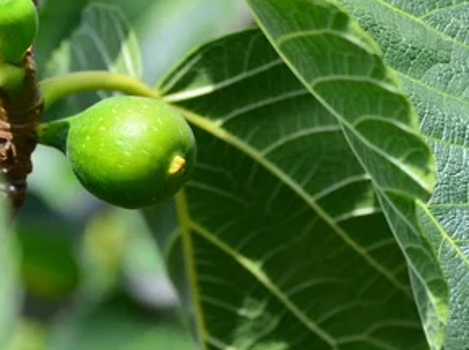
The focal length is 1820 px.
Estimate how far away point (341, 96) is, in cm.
43.3
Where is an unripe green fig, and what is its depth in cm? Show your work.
Pixel: (127, 149)
Opposite edges: (39, 133), (195, 162)
Apparent span = √((195 - 39)² + (162 - 133)²) = 159 px
Actual span ≈ 4.0 cm
Distance from the camera = focal length × actual span / apparent span = 1820 × 4.0 / 159 = 45.8 cm
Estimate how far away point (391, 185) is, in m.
0.43
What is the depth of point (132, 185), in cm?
45.6
